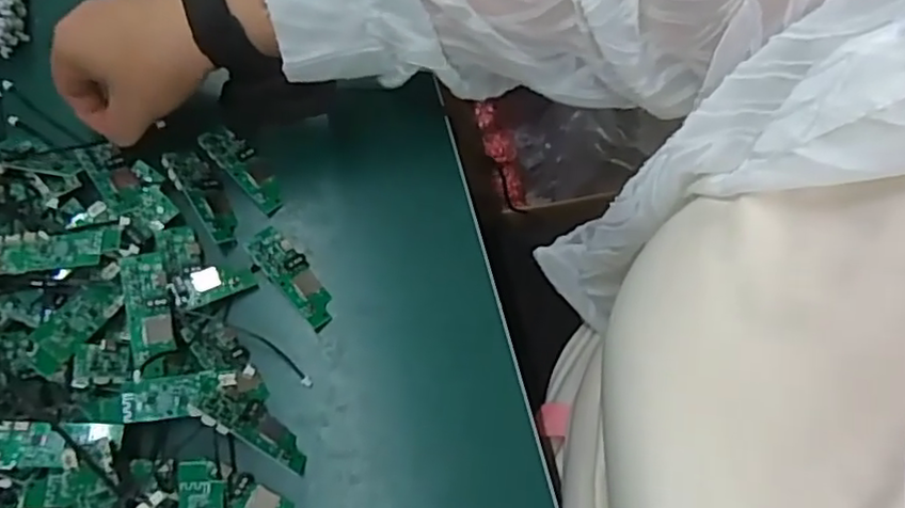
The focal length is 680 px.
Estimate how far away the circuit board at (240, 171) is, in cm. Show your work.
Opposite edges: (208, 132), (281, 206)
Real size ~ 6.9 cm
Size in pixels = sqrt((281 - 208)**2 + (206 - 132)**2) = 104 px
Depth = focal length * real size / size in pixels = 680 * 6.9 / 104 = 45.1 cm
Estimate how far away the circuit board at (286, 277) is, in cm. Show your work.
Opposite edges: (255, 235), (331, 319)
Real size ~ 7.0 cm
Size in pixels = sqrt((331 - 255)**2 + (319 - 235)**2) = 113 px
Depth = focal length * real size / size in pixels = 680 * 7.0 / 113 = 42.1 cm
